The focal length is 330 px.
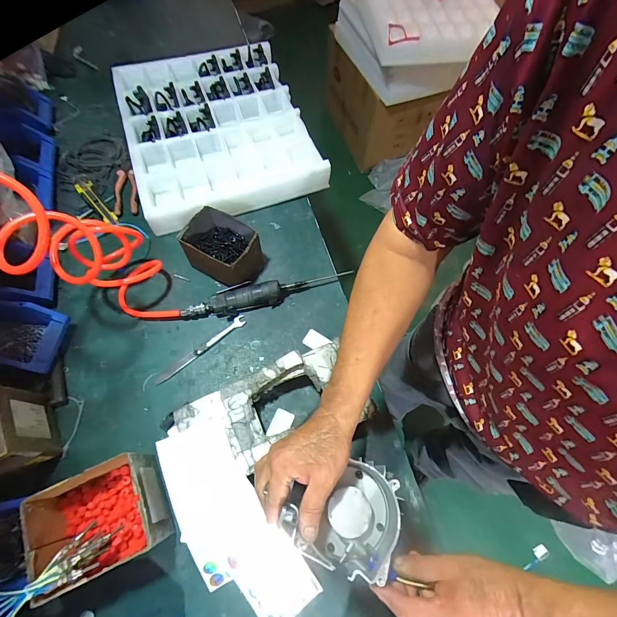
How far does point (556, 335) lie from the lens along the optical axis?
0.676 ft

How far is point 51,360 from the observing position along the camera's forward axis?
602 mm

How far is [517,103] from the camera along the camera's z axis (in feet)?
0.587

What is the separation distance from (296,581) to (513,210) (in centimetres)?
57.9

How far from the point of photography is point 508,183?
0.210 metres

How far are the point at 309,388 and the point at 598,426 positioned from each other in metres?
0.469

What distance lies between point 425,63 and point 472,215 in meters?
1.287

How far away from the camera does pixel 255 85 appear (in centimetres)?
86.6

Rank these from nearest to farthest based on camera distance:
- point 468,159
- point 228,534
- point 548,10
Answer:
point 548,10
point 468,159
point 228,534

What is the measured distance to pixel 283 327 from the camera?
2.270ft

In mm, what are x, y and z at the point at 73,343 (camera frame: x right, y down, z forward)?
(-457, 68, 644)

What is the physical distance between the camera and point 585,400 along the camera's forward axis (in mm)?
213

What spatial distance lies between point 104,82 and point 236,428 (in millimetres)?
939

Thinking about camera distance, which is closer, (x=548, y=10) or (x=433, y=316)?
(x=548, y=10)

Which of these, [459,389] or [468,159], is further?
[459,389]

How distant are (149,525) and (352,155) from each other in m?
1.693

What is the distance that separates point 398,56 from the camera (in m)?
1.136

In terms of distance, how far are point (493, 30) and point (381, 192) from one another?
5.359 ft

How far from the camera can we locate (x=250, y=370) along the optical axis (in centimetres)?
64.5

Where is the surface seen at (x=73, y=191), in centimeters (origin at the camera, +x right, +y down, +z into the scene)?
(-53.9, -26.8, 76.1)

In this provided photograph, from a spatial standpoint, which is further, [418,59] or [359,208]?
[359,208]

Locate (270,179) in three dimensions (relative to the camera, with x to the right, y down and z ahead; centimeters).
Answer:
(-9.2, -30.9, 79.4)

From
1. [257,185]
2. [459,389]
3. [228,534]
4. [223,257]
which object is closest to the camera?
[459,389]
